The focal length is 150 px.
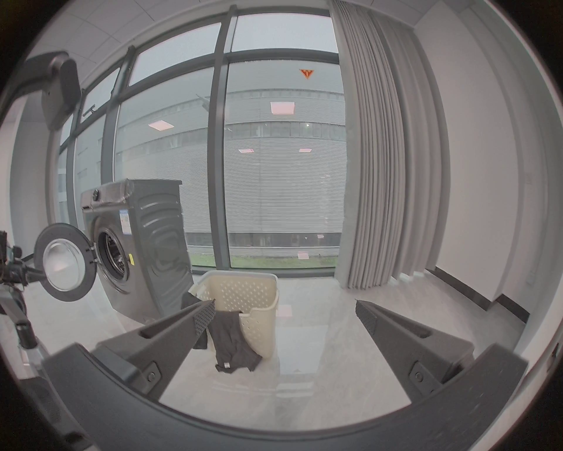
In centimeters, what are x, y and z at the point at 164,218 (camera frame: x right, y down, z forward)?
(-63.9, -3.5, 69.8)

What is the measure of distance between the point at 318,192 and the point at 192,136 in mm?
1199

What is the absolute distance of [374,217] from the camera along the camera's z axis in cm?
97.1

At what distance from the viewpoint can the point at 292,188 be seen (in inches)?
47.32

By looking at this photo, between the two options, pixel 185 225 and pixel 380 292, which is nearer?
pixel 380 292

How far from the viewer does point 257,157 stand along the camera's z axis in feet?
3.766

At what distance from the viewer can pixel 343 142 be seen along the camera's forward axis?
110.1 cm

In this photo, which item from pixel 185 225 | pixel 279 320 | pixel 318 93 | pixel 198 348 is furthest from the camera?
pixel 185 225

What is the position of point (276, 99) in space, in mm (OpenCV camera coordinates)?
(-43, -1024, 1037)

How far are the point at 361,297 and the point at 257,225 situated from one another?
1008 millimetres

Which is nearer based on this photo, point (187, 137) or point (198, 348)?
point (198, 348)

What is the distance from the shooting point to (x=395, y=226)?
99.2cm

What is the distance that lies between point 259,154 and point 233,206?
1.564 ft

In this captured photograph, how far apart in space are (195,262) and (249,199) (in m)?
0.833

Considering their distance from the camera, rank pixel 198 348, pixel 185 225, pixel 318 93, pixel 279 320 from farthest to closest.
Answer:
pixel 185 225 → pixel 318 93 → pixel 279 320 → pixel 198 348

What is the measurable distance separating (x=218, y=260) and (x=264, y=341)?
0.837 metres

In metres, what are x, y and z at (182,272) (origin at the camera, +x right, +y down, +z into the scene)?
(-0.633, 0.301, 0.839)

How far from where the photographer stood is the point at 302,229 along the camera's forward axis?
128.8 centimetres

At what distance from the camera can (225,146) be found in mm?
1123

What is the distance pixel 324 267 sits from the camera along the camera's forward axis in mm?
1381

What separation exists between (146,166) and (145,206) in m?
1.052

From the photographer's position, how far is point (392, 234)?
0.999 metres
